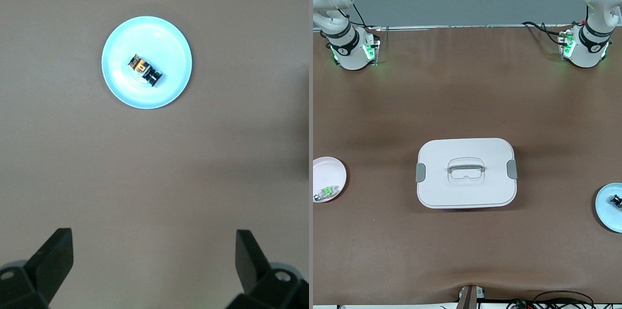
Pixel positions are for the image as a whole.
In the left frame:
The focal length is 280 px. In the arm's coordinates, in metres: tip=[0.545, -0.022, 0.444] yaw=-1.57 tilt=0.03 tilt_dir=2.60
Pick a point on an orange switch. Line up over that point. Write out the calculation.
Orange switch: at (145, 70)
Spot straight below the gripper: (170, 145)
Gap right in the picture ≈ -0.046 m
Gap up in the picture ≈ 0.156 m
Picture right, in the arm's axes = (cos(yaw), sin(yaw)) = (cos(-1.57), sin(-1.57)) = (0.001, -1.000)
Picture up, in the arm's axes = (-sin(yaw), cos(yaw)) = (1.000, 0.001)
Move = gap right · picture right + gap up · picture up = -0.046 · (0.001, -1.000) + 0.156 · (1.000, 0.001) = (0.156, 0.046) m
New position = tip + move = (0.545, -0.022) + (0.156, 0.046) = (0.701, 0.024) m
Length of the move = √(0.156² + 0.046²) = 0.163 m
Lined up to begin with (within 0.02 m)? 0.163 ≥ 0.02, so no
